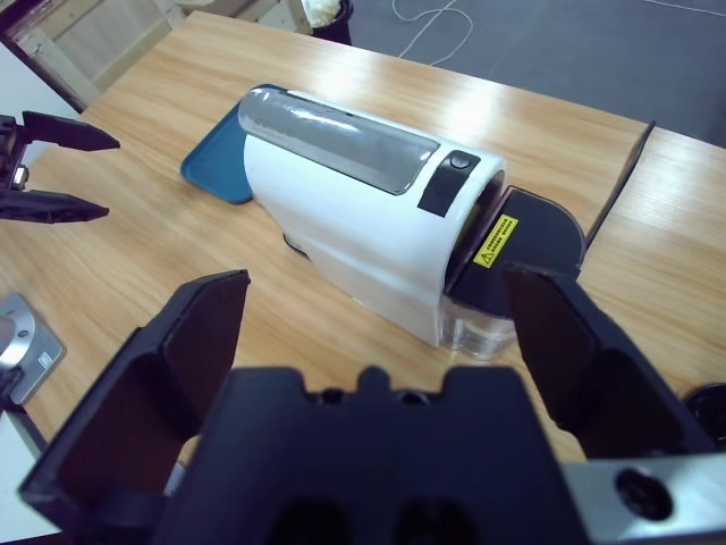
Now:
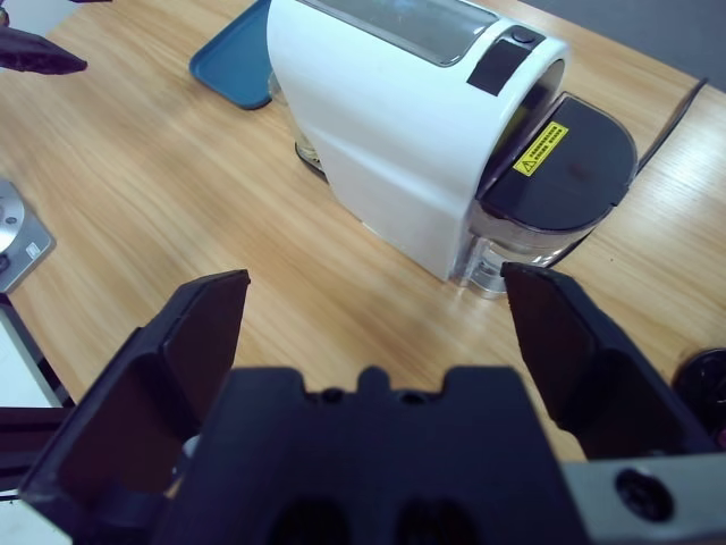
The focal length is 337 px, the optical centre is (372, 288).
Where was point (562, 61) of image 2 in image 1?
[501, 171]
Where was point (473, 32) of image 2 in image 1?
[420, 157]
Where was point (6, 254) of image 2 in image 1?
[20, 367]
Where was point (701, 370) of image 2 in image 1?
[696, 409]
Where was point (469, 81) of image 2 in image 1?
[419, 205]
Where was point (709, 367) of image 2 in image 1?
[703, 408]
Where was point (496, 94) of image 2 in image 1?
[443, 216]
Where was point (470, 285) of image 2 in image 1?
[460, 349]
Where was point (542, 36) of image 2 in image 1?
[478, 158]
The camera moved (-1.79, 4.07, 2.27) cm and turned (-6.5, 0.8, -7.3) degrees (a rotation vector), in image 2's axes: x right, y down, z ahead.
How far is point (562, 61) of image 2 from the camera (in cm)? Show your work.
Match in image 1: (501, 171)
Lens distortion: small
Without the rotation = (501, 171) rotated by (6.5, -0.8, 7.3) degrees = (518, 145)
Parallax in y = 145 − 61 = 84 px
Pixels from centre = 145 − 288 = -143 px
Depth = (focal length × move down − pixels from centre × move ahead) ÷ parallax = (337 × 4.07 − (-143) × 2.27) ÷ 84 = (1371.59 − (-324.61)) ÷ 84 = 1696.2 ÷ 84 = 20.2 cm
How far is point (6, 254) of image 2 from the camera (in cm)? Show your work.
Match in image 1: (20, 367)
Lens distortion: too large to triangulate
Estimated depth ≈ 45.5 cm
